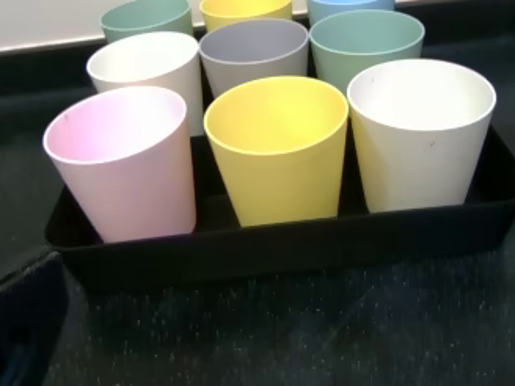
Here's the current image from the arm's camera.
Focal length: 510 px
**If the yellow cup at [277, 118] were mistakenly moved to exactly where the pink cup at [115, 138] is, would it shift to the right or left?**
Left

**If the white cup at [420, 99] started tipping sideways toward the pink cup at [115, 138], which side of the white cup at [420, 99], left or right as the camera sees it, would need a brace?**
Left

**Suppose the camera faces due south. Is the white cup at [420, 99] on the east or west side of the yellow cup at [277, 118]?**
West

